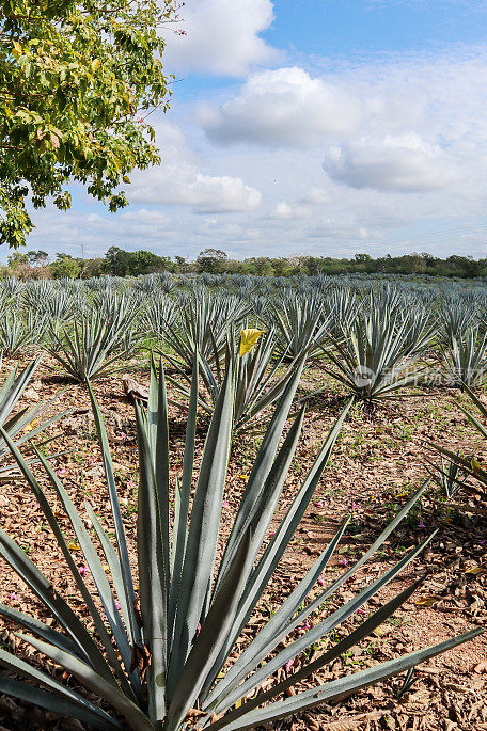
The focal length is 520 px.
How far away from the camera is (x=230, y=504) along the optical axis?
404 centimetres

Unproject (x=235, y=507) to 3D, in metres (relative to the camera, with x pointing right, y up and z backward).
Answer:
(-0.06, -1.10, -3.99)

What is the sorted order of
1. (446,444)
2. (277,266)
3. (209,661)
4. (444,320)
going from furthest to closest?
(277,266) → (444,320) → (446,444) → (209,661)

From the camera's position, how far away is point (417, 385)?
24.8 feet

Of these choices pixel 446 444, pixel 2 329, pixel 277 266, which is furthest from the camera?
pixel 277 266

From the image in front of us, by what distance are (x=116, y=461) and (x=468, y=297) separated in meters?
14.5

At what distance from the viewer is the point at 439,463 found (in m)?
4.73

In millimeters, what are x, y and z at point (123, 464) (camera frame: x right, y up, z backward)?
(-1045, -865, -4495)

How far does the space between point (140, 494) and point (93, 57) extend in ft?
34.5

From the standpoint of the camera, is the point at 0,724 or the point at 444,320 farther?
the point at 444,320

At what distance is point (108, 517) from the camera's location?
364 cm

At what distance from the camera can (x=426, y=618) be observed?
2636 millimetres

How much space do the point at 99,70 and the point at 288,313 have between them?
16.9 feet

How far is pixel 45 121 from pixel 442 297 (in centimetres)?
1342

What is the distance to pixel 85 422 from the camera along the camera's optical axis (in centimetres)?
513

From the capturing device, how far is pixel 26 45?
6.72 metres

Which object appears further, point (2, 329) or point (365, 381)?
point (2, 329)

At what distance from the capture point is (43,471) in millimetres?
4068

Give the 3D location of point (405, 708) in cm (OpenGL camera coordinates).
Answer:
(64, -136, -205)

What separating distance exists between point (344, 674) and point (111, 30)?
11742 mm

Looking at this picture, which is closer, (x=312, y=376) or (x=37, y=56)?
(x=37, y=56)

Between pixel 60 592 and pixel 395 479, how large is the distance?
296cm

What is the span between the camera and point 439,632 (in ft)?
8.24
